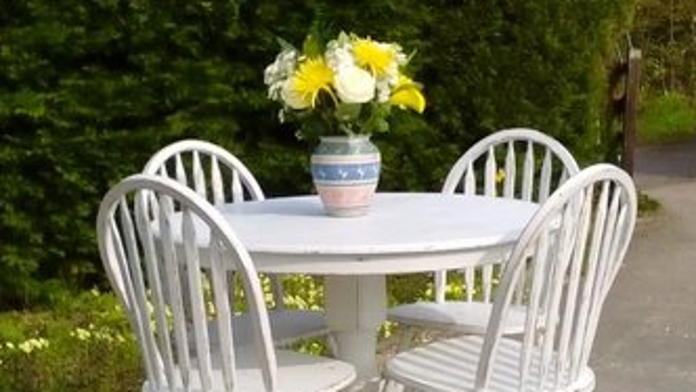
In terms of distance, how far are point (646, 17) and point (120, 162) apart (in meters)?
10.5

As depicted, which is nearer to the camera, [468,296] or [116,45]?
[468,296]

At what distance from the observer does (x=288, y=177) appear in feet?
20.1

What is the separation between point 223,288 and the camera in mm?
2852

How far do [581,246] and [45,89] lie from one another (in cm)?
325

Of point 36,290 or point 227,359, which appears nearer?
point 227,359

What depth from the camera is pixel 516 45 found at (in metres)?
6.78

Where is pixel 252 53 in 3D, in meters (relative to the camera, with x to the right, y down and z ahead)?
(-0.45, -0.67, 5.92)

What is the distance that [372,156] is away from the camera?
3.41 meters

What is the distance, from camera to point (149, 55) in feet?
18.5

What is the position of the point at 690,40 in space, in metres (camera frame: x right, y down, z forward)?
(4.07, -1.84, 15.03)

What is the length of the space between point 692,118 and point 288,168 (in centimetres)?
974

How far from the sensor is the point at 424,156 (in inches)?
261

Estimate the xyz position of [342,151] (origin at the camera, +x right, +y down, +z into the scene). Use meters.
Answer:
(-0.01, -0.12, 3.38)

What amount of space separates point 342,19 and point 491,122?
1.14m

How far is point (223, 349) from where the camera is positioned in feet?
9.35

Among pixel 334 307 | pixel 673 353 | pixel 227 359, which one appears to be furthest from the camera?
pixel 673 353

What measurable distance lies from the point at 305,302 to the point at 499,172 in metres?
1.91

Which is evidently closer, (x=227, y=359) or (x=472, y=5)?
(x=227, y=359)

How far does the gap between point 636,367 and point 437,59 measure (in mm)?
2384

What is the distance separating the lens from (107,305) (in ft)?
18.5

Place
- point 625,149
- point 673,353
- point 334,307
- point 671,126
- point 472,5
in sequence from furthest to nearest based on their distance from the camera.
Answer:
1. point 671,126
2. point 625,149
3. point 472,5
4. point 673,353
5. point 334,307

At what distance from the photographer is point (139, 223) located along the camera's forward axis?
2864mm
